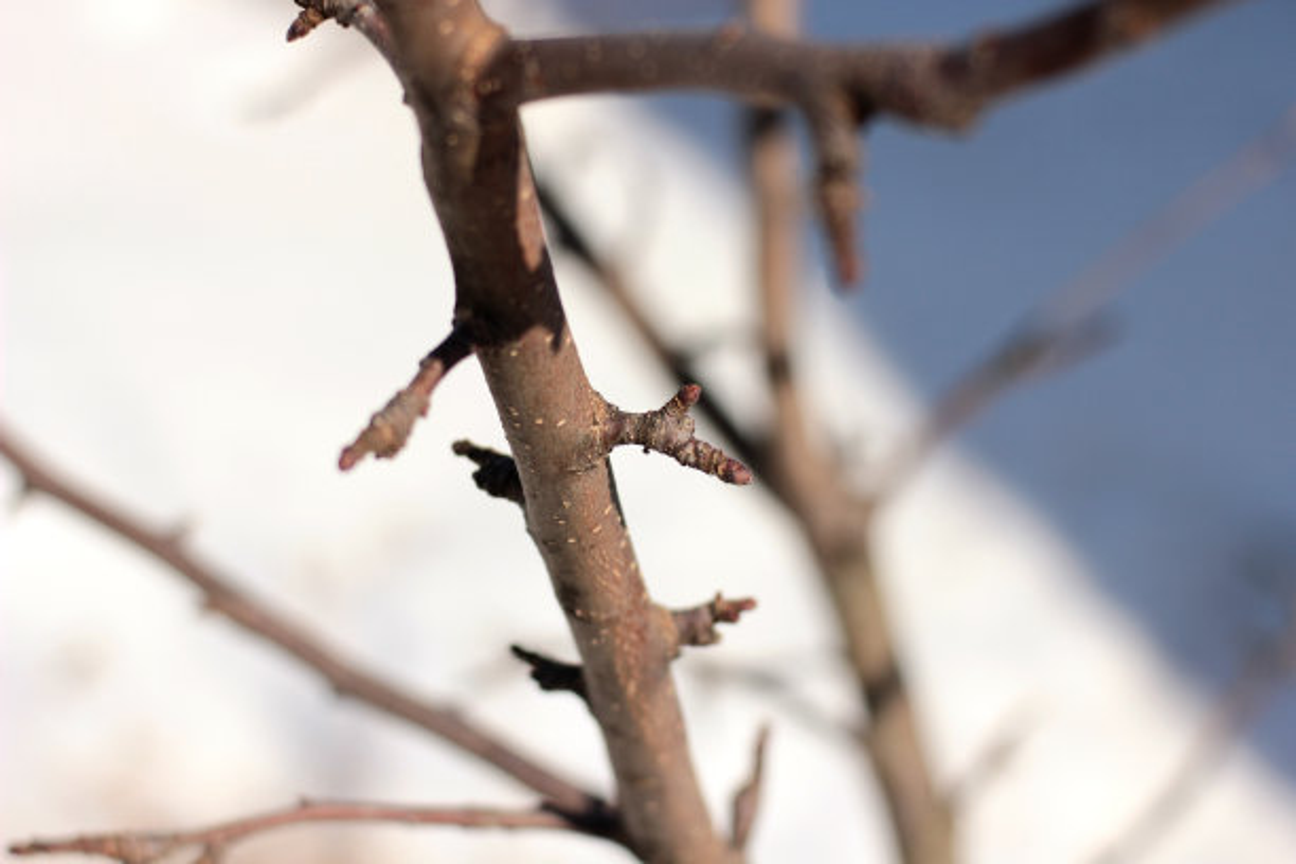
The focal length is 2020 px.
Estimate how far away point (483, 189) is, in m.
0.328
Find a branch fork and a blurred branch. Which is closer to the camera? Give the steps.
Branch fork: pixel (674, 437), depth ≈ 34.0 cm
Blurred branch: pixel (708, 619), depth ≈ 41.5 cm
Comparison: 34.0 < 41.5
Answer: branch fork
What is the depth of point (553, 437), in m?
0.356
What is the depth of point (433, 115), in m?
0.323
